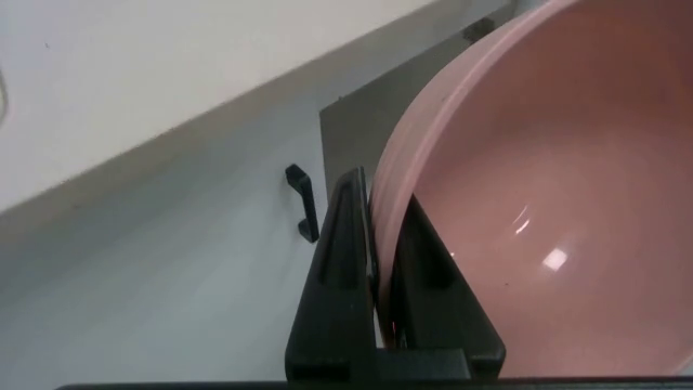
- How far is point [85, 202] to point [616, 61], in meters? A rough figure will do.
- 0.24 meters
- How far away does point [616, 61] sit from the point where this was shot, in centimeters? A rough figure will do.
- 12 centimeters
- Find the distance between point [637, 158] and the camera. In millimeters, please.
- 140 millimeters
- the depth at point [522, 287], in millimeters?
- 151 millimeters
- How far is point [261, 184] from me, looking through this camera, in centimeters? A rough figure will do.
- 29 centimeters
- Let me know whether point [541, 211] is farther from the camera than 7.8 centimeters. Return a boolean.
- true
